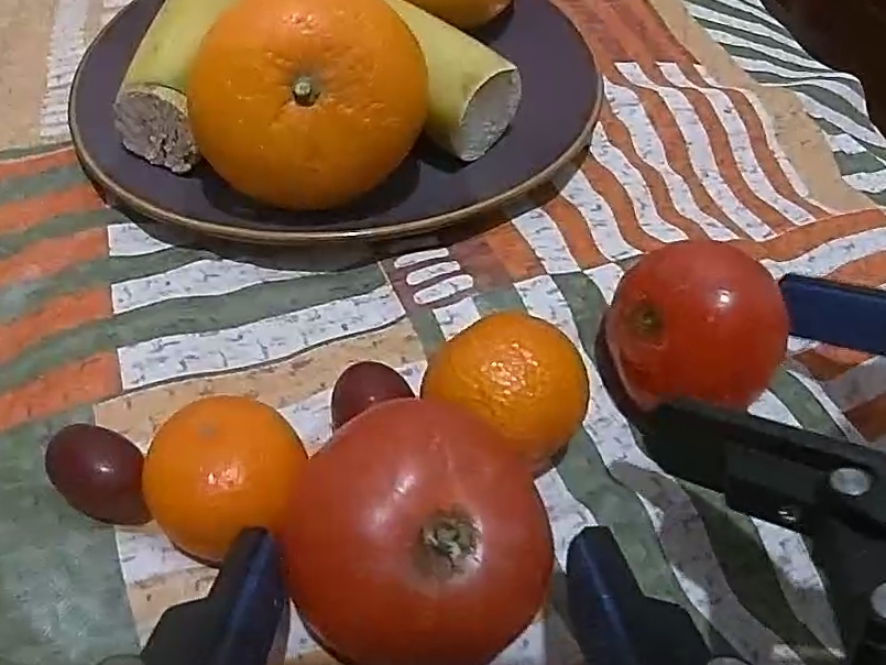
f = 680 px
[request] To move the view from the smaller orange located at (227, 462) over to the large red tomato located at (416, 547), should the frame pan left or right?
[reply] Right.
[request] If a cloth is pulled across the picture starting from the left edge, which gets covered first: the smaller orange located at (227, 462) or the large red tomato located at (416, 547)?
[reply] The smaller orange.
